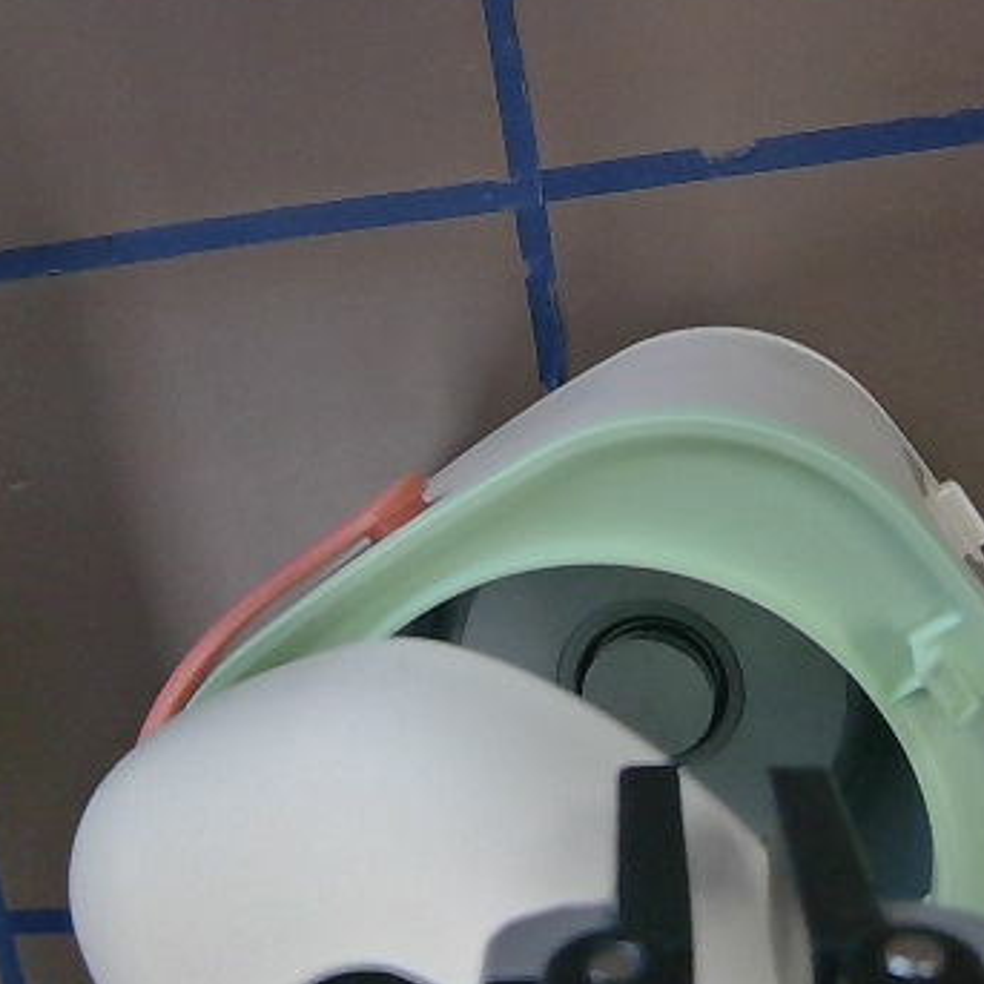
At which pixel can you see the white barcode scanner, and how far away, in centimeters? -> no white barcode scanner in this image
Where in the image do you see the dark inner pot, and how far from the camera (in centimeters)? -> (675, 672), 38.7 centimetres
